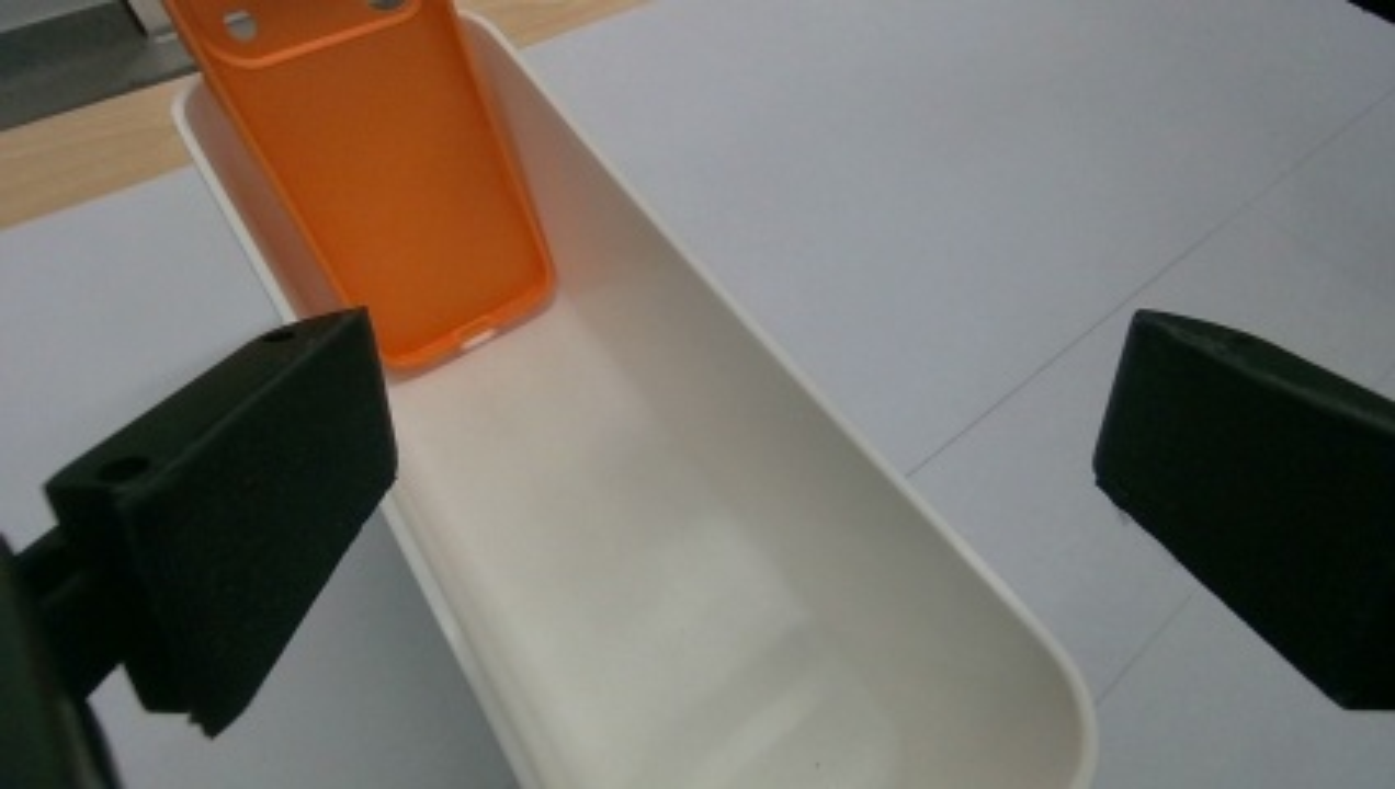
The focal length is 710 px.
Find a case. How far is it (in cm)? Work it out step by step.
Position in the image: (386, 198)
Endpoints: (277, 196), (486, 85)
Size in the image = sqrt((486 - 277)^2 + (196 - 85)^2) = 237 px
True size: about 7.6 cm
Depth = focal length * true size / size in the image = 710 * 7.6 / 237 = 22.8 cm
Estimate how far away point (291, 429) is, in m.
0.07
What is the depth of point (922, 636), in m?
0.18
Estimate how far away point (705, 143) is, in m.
0.35
